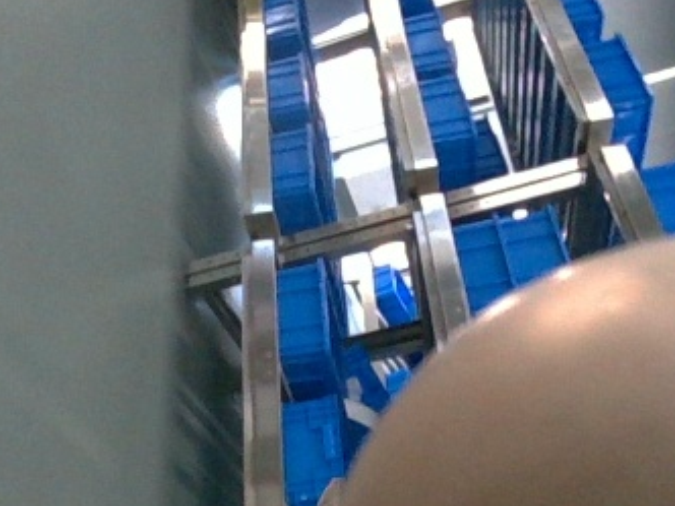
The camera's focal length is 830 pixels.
range to pixel x=387, y=484	0.072 m
pixel x=529, y=484 depth value	0.063 m
estimated 3D distance, pixel x=600, y=338 to pixel x=387, y=484	0.023 m
pixel x=531, y=385 depth (from camera)	0.069 m
measured depth of pixel x=588, y=383	0.067 m
